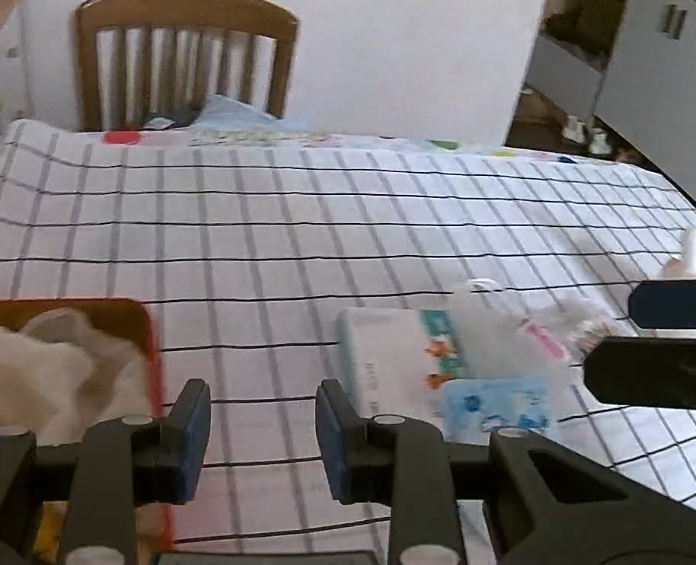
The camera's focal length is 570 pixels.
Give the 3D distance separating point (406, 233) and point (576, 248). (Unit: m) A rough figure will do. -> Close to 0.20 m.
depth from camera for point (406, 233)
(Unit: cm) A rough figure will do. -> The camera is 55 cm from point (406, 233).
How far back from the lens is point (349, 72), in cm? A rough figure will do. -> It's about 134 cm away.
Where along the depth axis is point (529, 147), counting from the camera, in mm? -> Roughly 2579 mm from the viewpoint.
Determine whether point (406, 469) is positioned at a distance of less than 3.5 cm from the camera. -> nope
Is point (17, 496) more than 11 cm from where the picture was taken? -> nope
